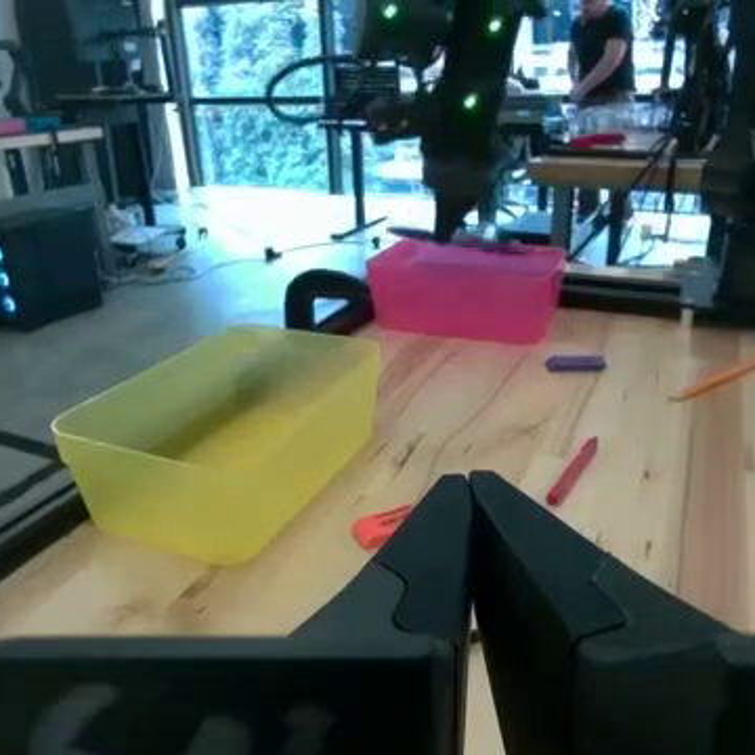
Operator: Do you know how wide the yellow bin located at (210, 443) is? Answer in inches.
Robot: 7.6 inches.
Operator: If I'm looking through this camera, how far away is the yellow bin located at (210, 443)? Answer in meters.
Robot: 0.474 meters.
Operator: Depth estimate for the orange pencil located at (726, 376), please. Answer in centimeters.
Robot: 56.7 centimeters.
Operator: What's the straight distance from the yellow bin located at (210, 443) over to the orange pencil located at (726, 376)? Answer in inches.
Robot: 16.5 inches.
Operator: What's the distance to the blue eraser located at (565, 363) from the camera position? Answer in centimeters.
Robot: 59.2 centimeters.
